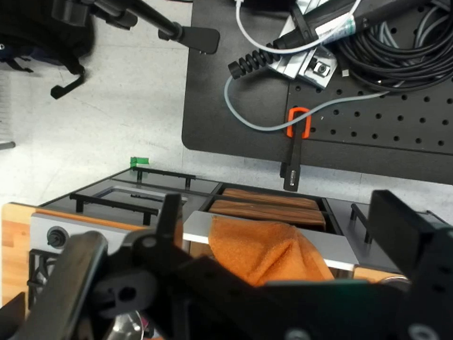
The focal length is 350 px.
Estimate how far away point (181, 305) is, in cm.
9.3
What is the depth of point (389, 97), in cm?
44.7
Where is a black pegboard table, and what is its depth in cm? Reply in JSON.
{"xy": [411, 127], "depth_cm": 44.6}
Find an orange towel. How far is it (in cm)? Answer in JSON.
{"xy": [263, 245], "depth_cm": 69.3}
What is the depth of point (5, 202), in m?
1.408
